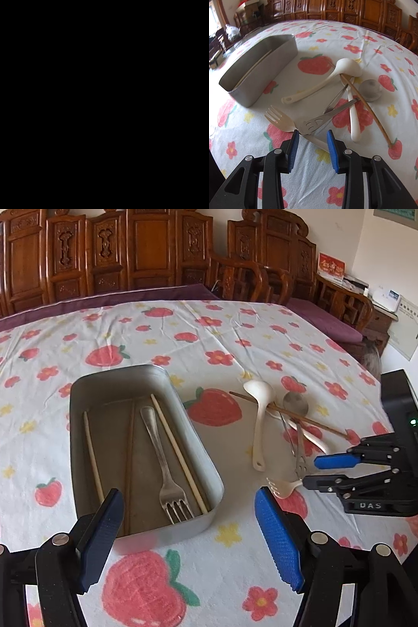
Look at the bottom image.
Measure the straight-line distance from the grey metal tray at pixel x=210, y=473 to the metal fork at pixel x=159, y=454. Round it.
0.08 m

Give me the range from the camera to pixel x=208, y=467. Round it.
0.21 m

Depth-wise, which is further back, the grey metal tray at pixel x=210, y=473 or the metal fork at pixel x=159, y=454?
The metal fork

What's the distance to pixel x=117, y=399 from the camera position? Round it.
0.31 m

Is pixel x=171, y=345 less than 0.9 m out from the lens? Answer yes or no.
Yes

